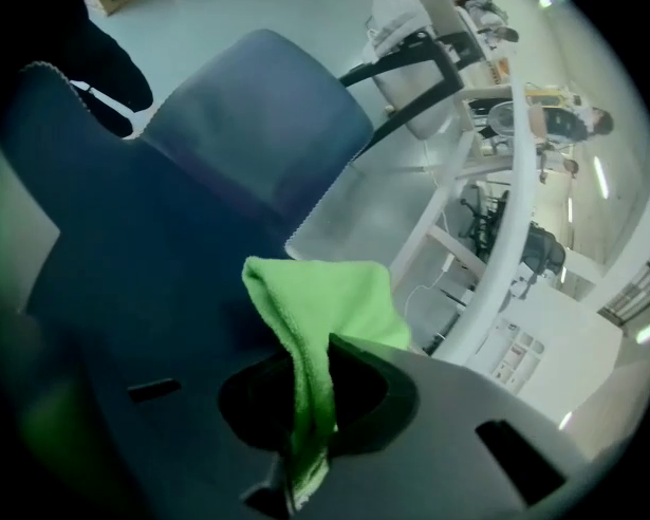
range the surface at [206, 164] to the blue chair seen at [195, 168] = 0.02 m.
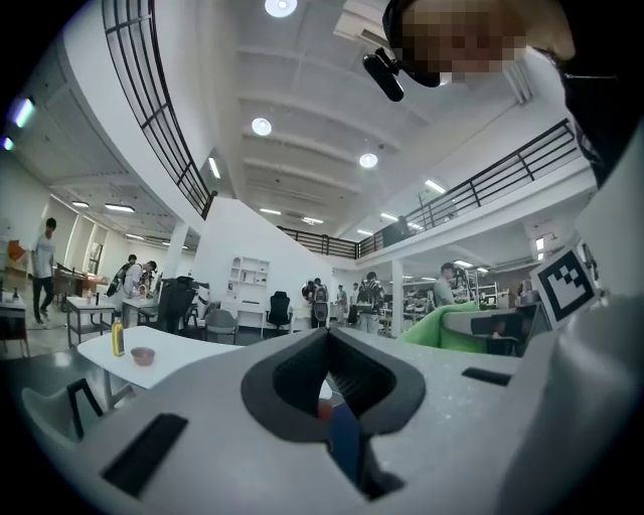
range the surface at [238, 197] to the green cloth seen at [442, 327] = 6.38 m.
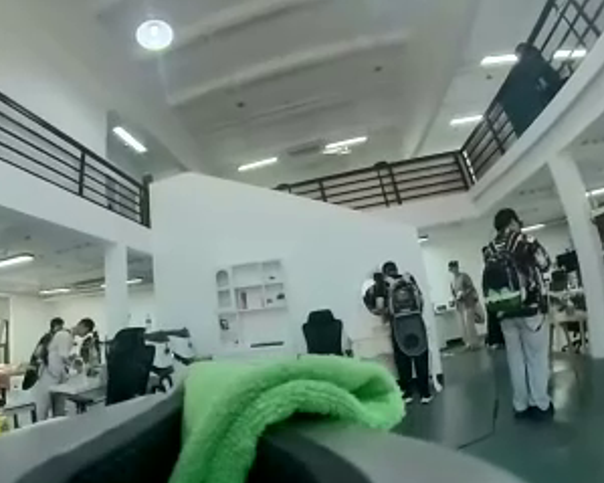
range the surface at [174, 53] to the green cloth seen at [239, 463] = 5.41 m.
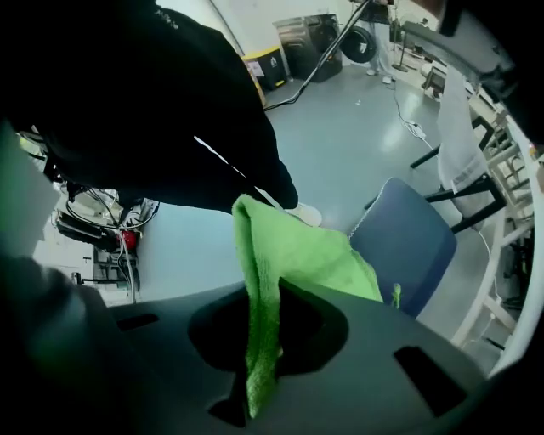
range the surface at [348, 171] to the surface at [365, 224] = 0.62 m.
